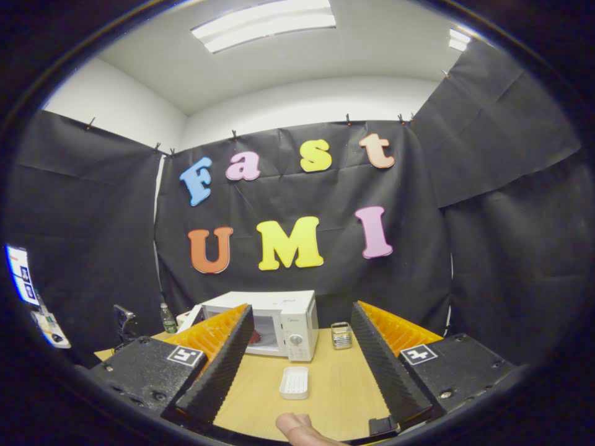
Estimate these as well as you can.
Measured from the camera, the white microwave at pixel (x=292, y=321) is 56.0 cm away.
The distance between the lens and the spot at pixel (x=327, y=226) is 112.3 cm.
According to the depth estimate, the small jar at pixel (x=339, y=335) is 66.7 cm from the camera.
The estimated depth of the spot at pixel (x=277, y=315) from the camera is 59.9 cm.
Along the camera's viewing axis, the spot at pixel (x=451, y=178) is 82.7 cm out.
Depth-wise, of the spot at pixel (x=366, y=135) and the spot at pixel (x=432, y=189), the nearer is the spot at pixel (x=432, y=189).
